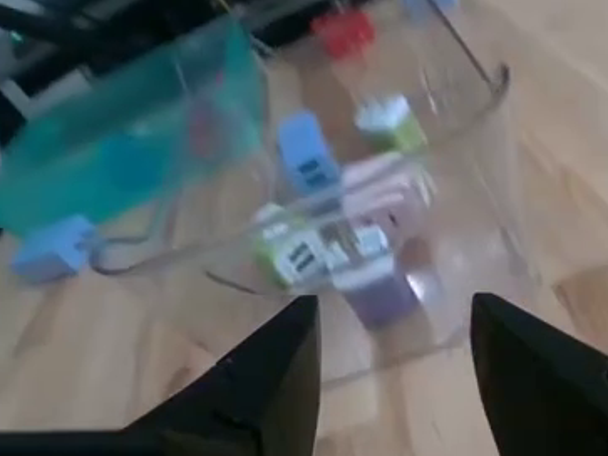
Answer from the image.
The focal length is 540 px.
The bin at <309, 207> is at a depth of 19 cm.
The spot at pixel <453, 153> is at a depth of 18 cm.
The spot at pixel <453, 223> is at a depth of 21 cm.
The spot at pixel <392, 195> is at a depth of 19 cm.
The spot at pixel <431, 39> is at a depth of 47 cm.
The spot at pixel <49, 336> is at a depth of 41 cm.
